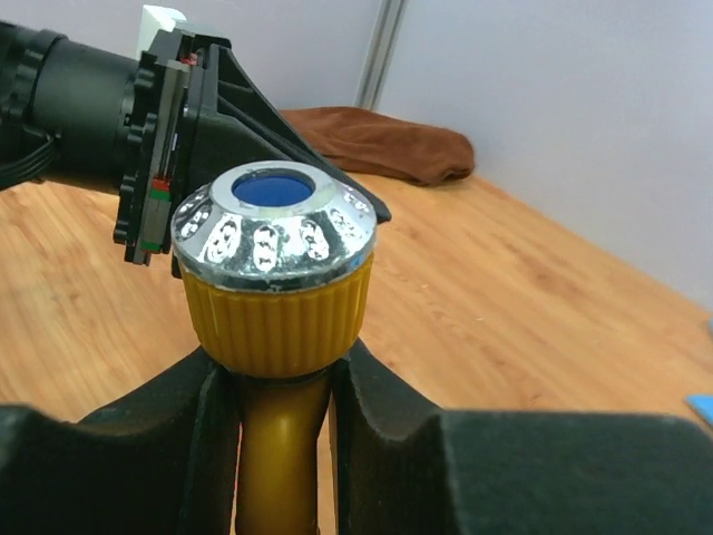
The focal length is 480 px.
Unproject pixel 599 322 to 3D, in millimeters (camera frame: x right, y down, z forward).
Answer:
(264, 60, 550)

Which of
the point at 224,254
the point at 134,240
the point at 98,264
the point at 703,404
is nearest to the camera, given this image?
the point at 224,254

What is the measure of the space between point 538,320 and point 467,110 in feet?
1.260

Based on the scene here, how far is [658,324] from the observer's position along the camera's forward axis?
0.578m

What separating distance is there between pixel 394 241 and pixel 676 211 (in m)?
0.348

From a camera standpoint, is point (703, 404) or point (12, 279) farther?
point (703, 404)

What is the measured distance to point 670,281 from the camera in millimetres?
649

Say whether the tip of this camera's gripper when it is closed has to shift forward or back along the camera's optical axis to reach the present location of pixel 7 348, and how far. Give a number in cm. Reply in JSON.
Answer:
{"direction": "forward", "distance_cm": 17.7}

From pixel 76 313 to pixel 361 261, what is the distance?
35.9 cm

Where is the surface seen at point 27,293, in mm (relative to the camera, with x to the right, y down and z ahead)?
(-271, 22, 367)

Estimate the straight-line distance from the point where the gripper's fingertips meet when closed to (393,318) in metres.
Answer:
0.324

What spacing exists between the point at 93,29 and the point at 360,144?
1.250 feet

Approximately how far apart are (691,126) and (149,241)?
633 mm

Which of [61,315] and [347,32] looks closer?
[61,315]

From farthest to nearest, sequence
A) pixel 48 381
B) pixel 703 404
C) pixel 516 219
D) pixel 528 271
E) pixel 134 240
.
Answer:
1. pixel 516 219
2. pixel 528 271
3. pixel 703 404
4. pixel 48 381
5. pixel 134 240

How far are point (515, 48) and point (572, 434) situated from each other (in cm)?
75.3

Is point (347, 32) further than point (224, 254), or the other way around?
point (347, 32)

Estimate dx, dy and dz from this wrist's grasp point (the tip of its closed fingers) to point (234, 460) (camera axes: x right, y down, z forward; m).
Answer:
(-0.009, 0.030, -0.030)

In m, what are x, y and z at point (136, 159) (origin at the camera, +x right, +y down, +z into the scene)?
(-0.078, -0.038, 0.162)

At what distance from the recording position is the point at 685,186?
0.606 metres

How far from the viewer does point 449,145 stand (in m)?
0.722

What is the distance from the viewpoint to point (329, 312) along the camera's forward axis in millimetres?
91

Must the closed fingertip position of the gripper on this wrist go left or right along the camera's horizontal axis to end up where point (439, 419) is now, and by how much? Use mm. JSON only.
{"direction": "right", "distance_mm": 28}

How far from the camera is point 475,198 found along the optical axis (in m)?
0.720

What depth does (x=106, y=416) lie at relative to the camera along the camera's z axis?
6.8 cm

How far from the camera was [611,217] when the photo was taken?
673 millimetres

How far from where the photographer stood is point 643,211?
2.115ft
